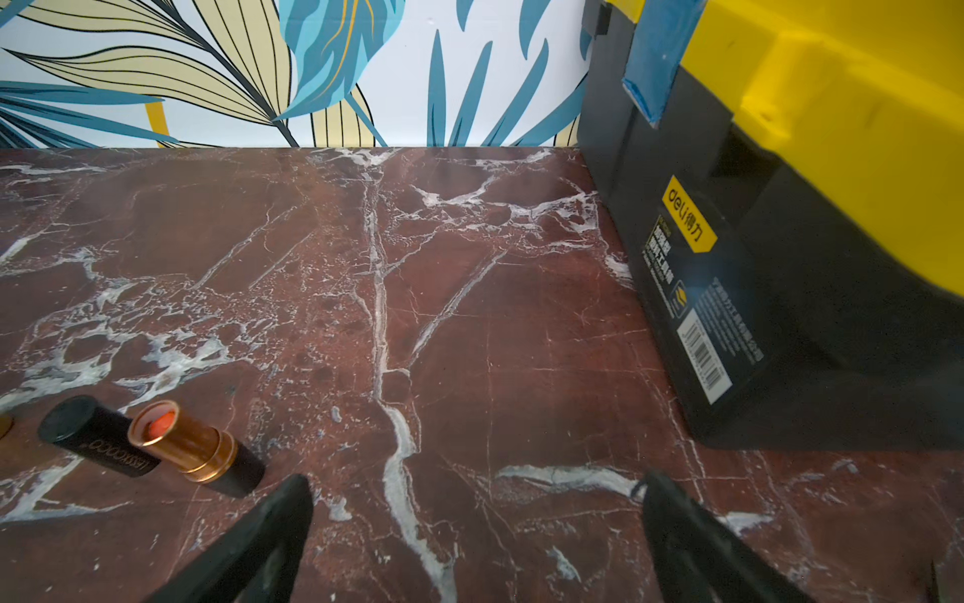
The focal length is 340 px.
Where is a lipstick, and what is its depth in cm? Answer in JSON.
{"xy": [212, 459], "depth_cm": 14.3}
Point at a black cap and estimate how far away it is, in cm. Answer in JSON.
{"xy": [85, 428], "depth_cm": 14.5}
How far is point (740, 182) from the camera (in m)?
0.13
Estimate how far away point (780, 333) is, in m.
0.12
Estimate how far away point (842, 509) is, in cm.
16.4
